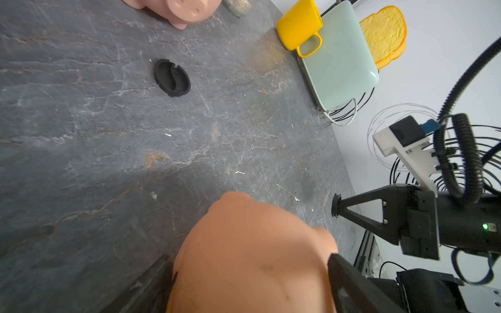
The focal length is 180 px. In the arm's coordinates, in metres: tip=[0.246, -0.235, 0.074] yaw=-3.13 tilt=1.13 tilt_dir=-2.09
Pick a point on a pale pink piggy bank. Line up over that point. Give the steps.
Pale pink piggy bank: pixel (183, 12)
Where the gripper would land: (248, 257)
Offset right in the picture ≈ -0.051 m
Offset up in the picture ≈ 0.186 m
Picture right, in the arm's axes = (cos(yaw), sin(yaw)) = (cos(-3.13), sin(-3.13)) = (-1.000, -0.012)
Picture up, in the arm's axes = (-sin(yaw), cos(yaw)) = (0.012, -1.000)
Move = offset right · picture right + offset up · picture up = -0.051 · (-1.000, -0.012) + 0.186 · (0.012, -1.000) = (0.053, -0.185) m
Goal = tip + move = (0.246, -0.235) + (0.053, -0.185) = (0.299, -0.420) m
Distance to move = √(0.053² + (-0.185)²) = 0.192 m
Already lined up (within 0.02 m)? 0.192 ≥ 0.02, so no
